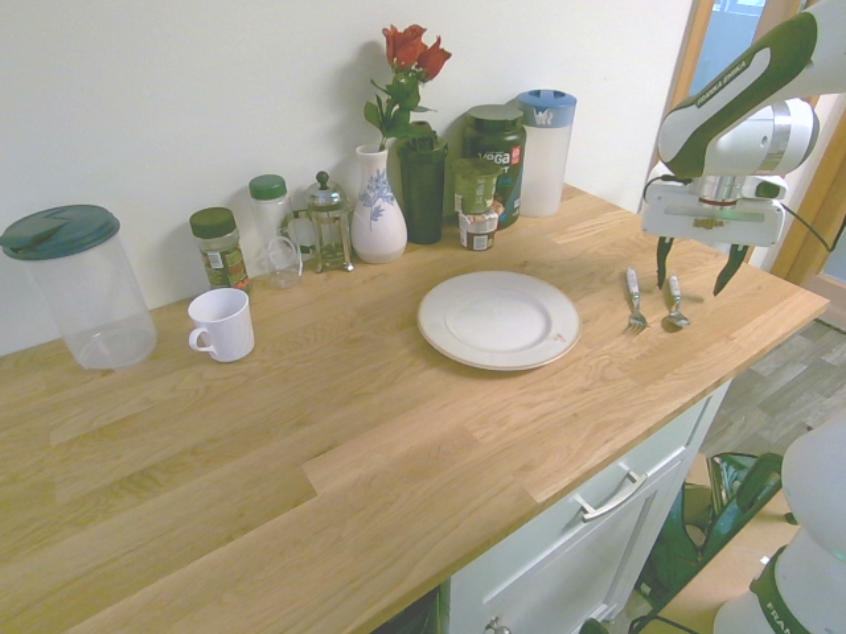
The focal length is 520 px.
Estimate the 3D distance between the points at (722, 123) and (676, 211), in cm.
25.0
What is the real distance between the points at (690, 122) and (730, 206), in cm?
22.5
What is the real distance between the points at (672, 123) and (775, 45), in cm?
16.5
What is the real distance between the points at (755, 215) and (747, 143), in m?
0.195
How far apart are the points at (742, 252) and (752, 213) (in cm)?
6.7
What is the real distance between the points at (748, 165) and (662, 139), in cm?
10.8
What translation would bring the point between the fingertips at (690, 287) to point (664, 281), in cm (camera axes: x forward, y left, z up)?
-0.1, 4.6, 0.9
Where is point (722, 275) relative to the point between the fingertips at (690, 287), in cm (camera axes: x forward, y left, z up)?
-3.5, -3.4, 1.7
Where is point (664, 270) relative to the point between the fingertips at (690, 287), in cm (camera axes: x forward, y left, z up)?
-1.2, 5.1, 2.8
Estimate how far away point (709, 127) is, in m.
0.595
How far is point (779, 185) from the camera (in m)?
0.740
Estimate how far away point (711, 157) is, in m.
0.644
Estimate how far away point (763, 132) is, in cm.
62.6
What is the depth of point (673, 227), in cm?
82.8
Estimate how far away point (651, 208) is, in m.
0.824
